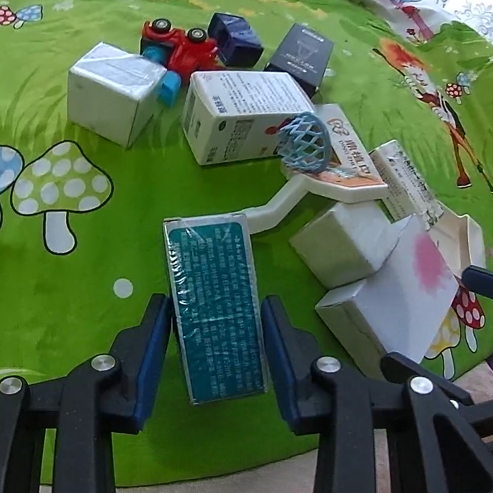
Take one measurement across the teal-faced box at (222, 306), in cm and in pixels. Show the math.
Physical span ≈ 3.0 cm
Opposite edges: (174, 314), (259, 301)
Span in pixels = √((259 - 174)² + (314 - 301)²) = 86 px
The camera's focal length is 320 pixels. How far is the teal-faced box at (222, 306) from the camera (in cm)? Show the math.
Distance from the camera = focal length × physical span / span in pixels = 320 × 3.0 / 86 = 11.2 cm
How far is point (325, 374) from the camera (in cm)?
7.1
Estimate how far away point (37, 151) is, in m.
0.166
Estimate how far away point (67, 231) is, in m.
0.152
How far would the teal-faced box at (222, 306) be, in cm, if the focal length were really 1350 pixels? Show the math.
Distance from the camera = focal length × physical span / span in pixels = 1350 × 3.0 / 86 = 47.1 cm
